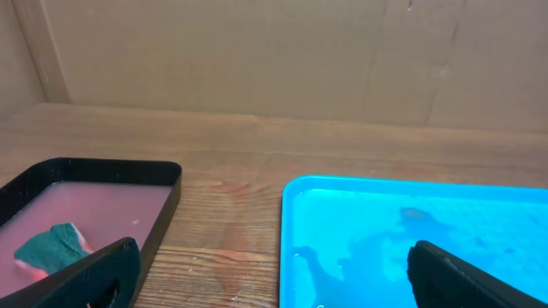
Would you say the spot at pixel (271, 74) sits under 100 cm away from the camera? Yes
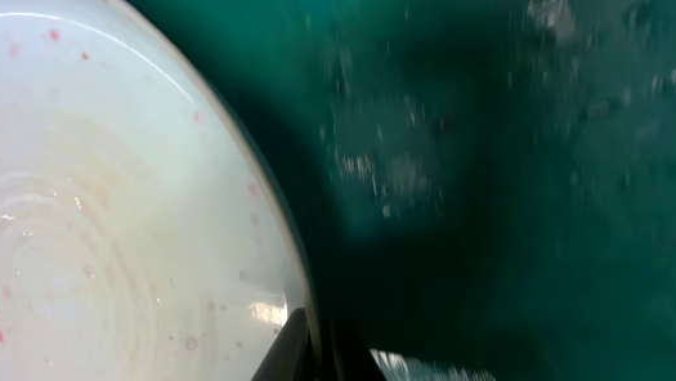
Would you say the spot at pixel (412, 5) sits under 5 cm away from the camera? No
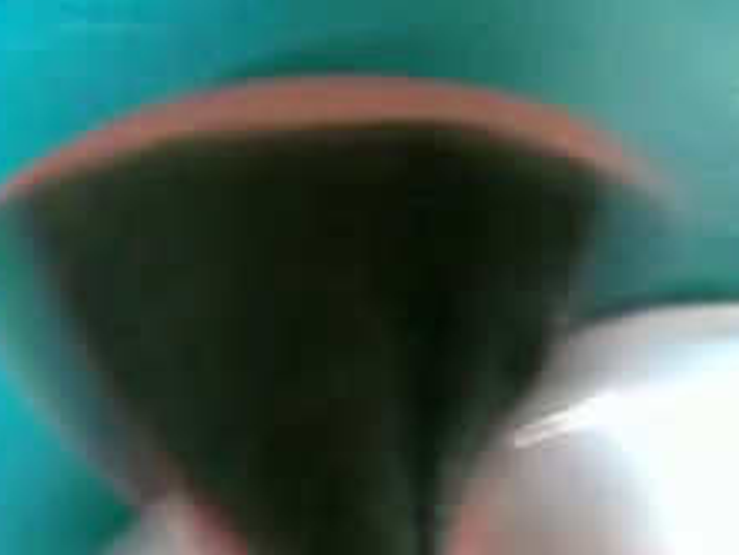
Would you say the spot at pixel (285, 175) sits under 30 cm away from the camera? Yes
